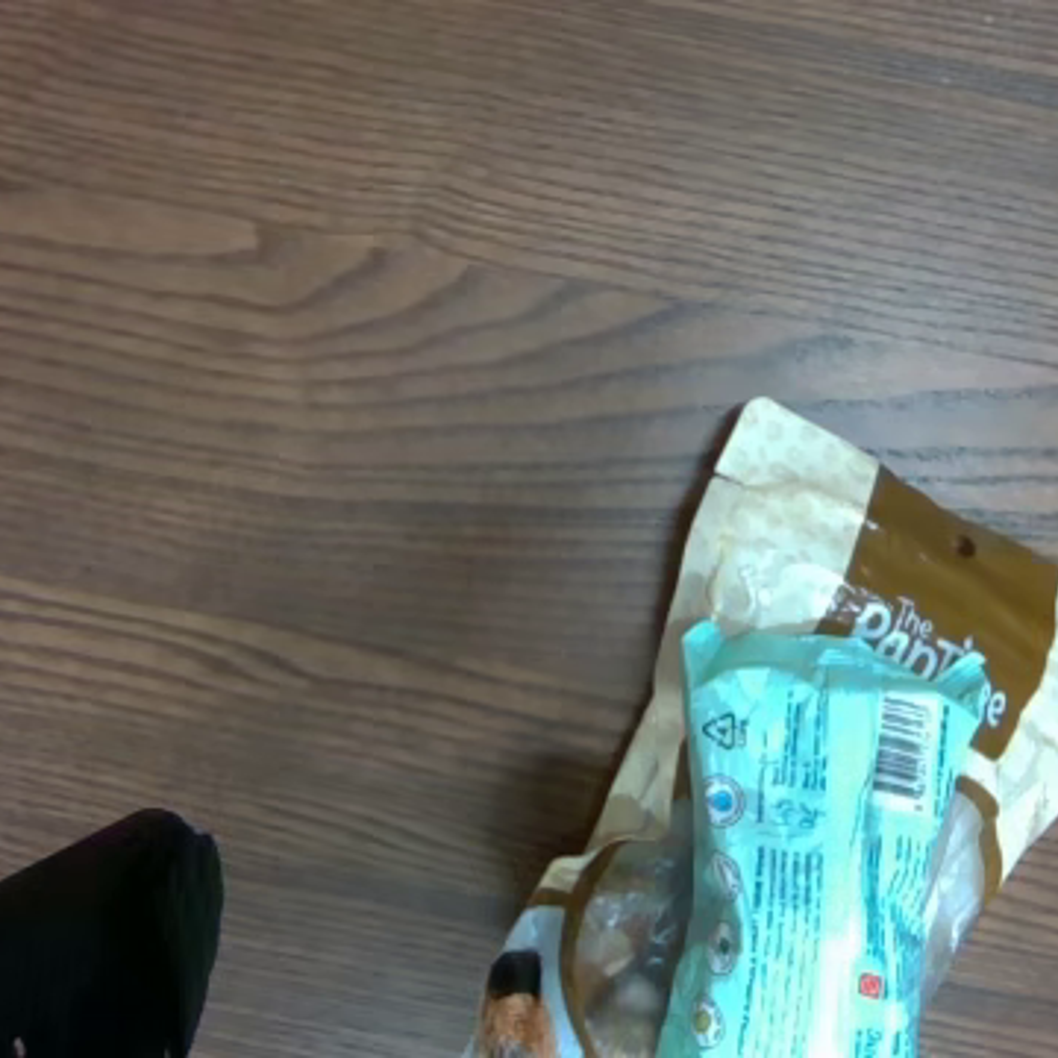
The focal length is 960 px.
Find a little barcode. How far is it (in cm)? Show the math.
Position in the image: (906, 724)
Endpoints: (899, 806), (911, 701)
Size in the image = √((911 - 899)² + (806 - 701)²) = 106 px
True size ≈ 2.6 cm
Depth = focal length × true size / size in the image = 960 × 2.6 / 106 = 23.5 cm
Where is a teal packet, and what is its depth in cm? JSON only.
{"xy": [827, 736], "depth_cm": 24.3}
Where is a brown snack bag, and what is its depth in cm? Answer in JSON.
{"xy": [827, 553], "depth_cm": 26.2}
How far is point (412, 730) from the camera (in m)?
0.297
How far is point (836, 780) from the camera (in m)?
0.241
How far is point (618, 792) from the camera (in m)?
0.295
